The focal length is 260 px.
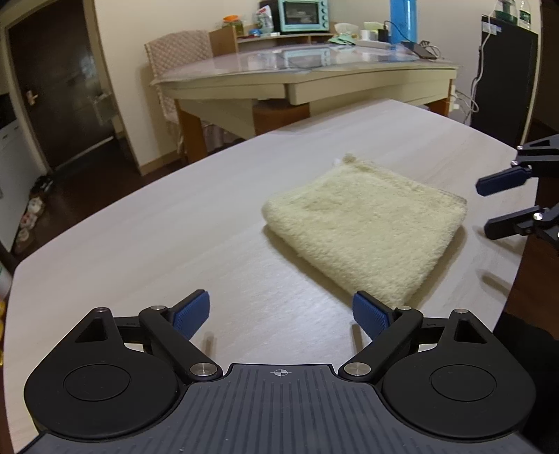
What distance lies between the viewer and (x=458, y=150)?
1.054ft

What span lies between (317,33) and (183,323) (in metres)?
2.034

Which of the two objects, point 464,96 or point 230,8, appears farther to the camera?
point 230,8

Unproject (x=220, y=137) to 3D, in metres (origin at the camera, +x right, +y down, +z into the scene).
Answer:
(-0.318, -0.502, 1.322)

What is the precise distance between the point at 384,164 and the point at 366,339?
225 mm

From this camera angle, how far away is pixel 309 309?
6.73 inches

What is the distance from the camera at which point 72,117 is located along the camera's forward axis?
2.032 metres

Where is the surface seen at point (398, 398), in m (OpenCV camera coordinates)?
(0.025, 0.036, 0.043)

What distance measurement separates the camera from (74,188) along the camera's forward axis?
71.59 inches

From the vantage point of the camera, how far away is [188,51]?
4.242ft

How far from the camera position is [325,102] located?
46.7 centimetres

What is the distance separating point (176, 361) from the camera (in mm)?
64

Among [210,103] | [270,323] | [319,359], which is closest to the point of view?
[319,359]

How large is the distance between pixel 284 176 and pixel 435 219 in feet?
0.565

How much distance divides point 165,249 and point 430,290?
0.752 feet

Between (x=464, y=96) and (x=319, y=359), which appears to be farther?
(x=464, y=96)

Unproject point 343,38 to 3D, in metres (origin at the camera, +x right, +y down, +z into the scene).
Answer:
(0.308, -0.927, 0.983)

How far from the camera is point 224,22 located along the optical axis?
1.318 meters

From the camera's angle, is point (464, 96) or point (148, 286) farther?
point (464, 96)

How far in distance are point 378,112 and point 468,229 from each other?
1.083 feet

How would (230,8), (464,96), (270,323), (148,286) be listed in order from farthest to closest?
(230,8) > (464,96) > (148,286) > (270,323)

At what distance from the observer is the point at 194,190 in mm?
299

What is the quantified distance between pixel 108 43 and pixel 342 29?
139.3cm
